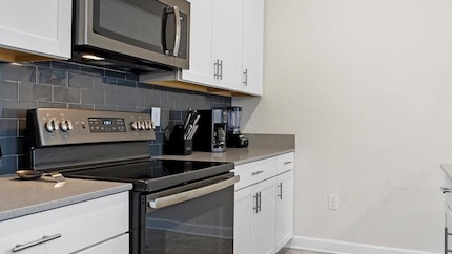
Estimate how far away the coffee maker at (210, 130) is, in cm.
281.0
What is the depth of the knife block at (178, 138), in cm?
253.1
